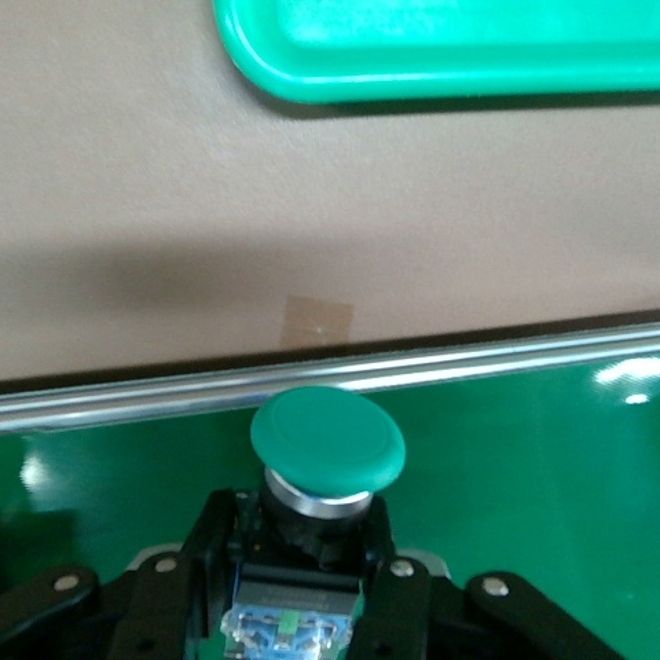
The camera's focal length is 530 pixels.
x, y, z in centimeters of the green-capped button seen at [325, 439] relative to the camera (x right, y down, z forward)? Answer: (-0.3, 2.7, 13.3)
